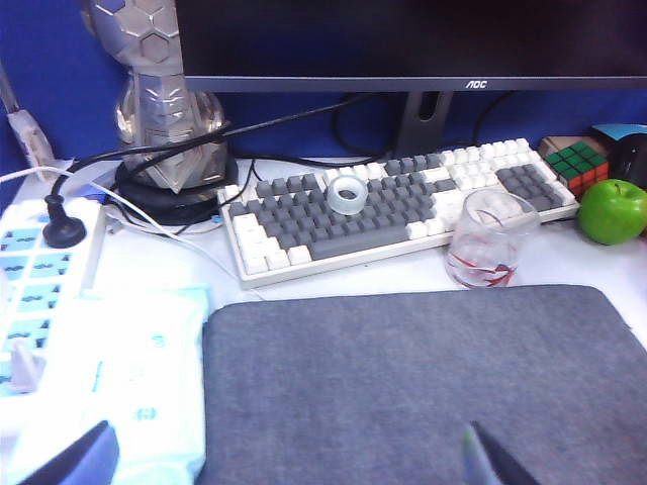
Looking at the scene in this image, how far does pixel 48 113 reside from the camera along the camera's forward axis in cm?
58.1

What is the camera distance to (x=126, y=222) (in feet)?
1.763

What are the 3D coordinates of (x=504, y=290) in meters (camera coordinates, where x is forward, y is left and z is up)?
(0.480, -0.180, -0.049)

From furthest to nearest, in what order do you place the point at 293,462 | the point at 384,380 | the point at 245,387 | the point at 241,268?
the point at 241,268, the point at 384,380, the point at 245,387, the point at 293,462

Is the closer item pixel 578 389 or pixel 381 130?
pixel 578 389

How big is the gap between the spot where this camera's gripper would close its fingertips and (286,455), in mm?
262

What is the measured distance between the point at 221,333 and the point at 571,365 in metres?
0.315

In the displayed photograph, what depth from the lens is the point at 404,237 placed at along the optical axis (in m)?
0.524

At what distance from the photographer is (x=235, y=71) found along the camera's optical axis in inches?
17.33

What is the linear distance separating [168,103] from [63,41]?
162 mm

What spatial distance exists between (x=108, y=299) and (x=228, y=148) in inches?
12.89

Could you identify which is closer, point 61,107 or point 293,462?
point 293,462

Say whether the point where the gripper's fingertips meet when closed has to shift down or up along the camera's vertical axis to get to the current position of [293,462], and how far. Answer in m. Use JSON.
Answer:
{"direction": "down", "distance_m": 0.117}

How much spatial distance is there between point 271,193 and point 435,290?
21.9 cm

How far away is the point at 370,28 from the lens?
44.0 centimetres

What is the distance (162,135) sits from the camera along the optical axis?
0.511 m

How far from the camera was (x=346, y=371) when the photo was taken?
391mm

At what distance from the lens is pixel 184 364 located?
356 millimetres

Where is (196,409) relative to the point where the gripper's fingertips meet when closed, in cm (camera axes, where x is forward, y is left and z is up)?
(23.5, 8.8, -8.1)

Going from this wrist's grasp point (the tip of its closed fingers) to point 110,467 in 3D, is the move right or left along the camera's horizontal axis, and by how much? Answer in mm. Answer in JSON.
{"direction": "left", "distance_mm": 35}

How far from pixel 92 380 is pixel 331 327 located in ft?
0.638

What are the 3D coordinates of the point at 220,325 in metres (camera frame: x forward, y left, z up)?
(0.406, 0.098, -0.073)

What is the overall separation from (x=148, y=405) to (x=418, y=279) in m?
0.306

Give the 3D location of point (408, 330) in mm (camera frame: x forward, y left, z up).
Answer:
(432, -72, -82)

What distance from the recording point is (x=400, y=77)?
480mm

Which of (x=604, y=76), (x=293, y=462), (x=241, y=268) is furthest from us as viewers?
(x=604, y=76)

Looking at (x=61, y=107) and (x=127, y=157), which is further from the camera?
(x=61, y=107)
